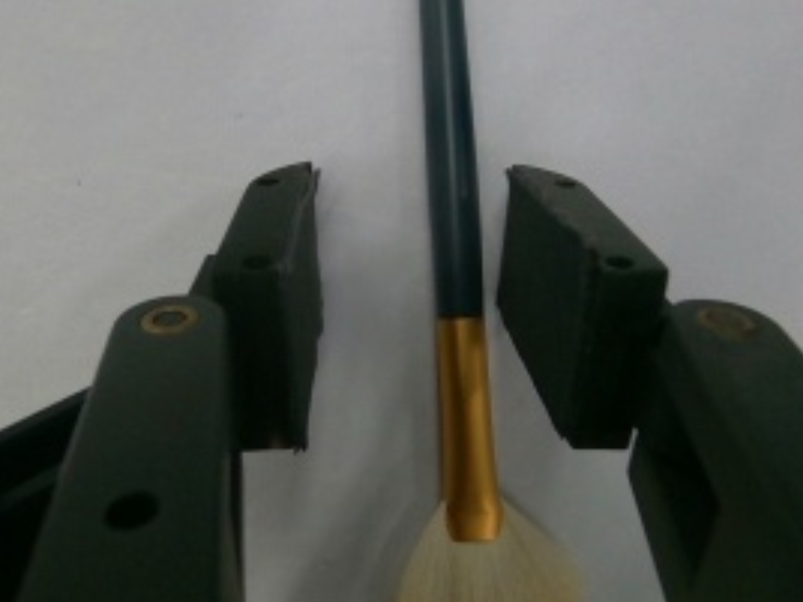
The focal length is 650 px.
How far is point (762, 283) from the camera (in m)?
0.112
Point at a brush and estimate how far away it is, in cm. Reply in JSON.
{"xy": [492, 585], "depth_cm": 10.7}
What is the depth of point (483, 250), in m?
0.110
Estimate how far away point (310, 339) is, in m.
0.089
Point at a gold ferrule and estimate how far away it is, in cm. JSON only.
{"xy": [468, 468], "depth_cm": 10.5}
